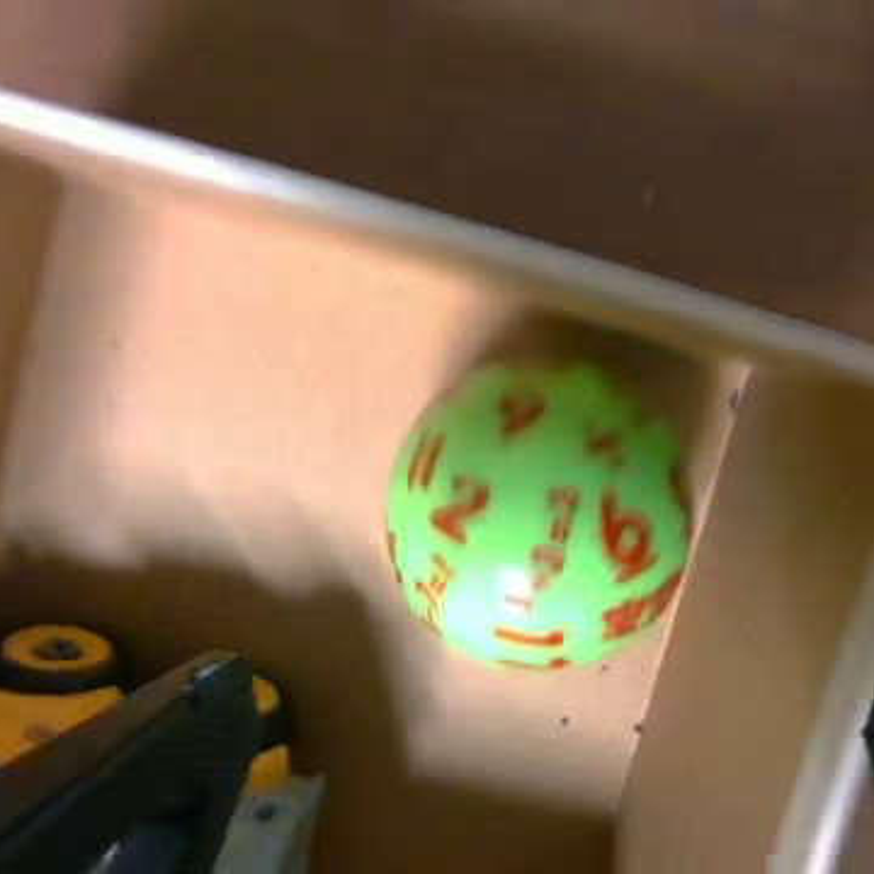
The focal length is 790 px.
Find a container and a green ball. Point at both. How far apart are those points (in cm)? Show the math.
Container: pixel (134, 331), depth ~ 20.2 cm
Green ball: pixel (540, 523), depth ~ 15.0 cm
Difference in the image plane ~ 11.4 cm
Depth difference = 20.2 - 15.0 = 5.2 cm
Straight-line distance = sqrt(difference in the image plane**2 + depth difference**2) = sqrt(11.4**2 + 5.2**2) = 12.5 cm
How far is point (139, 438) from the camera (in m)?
0.205
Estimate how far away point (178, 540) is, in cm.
20.9
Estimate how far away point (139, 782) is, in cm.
7.3
